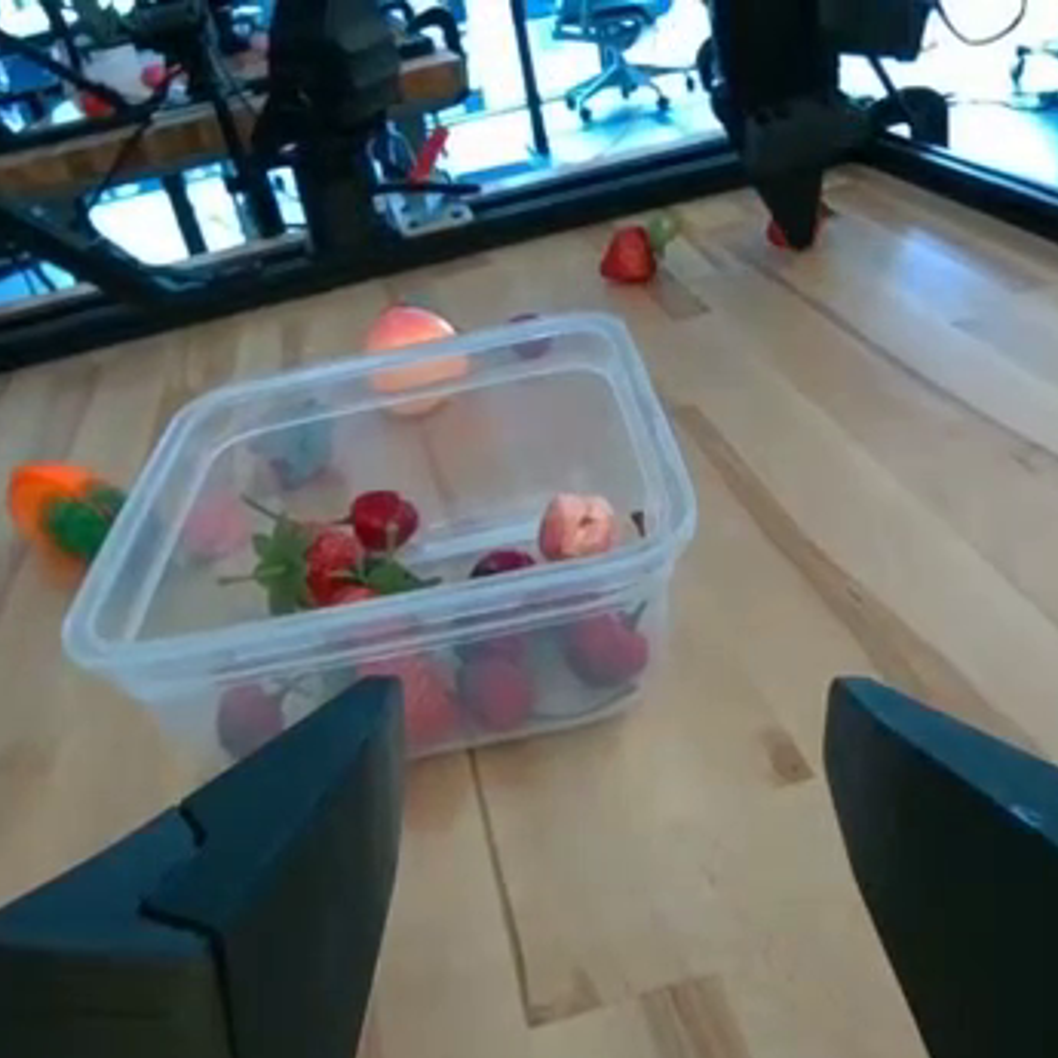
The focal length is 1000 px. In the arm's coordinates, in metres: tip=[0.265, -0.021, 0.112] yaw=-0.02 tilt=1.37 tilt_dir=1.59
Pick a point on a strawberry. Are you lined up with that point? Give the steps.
Strawberry: pixel (602, 639)
Spot straight below the gripper: below the image
Error right in the image ≈ -0.013 m
Error up in the image ≈ 0.123 m
Image right, in the arm's axes = (cos(yaw), sin(yaw)) = (cos(-0.02), sin(-0.02)) = (1.000, -0.020)
Image up, in the arm's axes = (-sin(yaw), cos(yaw)) = (0.020, 1.000)
Move = error right × image right + error up × image up = -0.013 × (1.000, -0.020) + 0.123 × (0.020, 1.000) = (-0.011, 0.123) m
New position = tip + move = (0.265, -0.021) + (-0.011, 0.123) = (0.254, 0.102) m
Length of the move = √((-0.011)² + 0.123²) = 0.123 m
Lined up (within 0.02 m)? 0.123 ≥ 0.02, so no
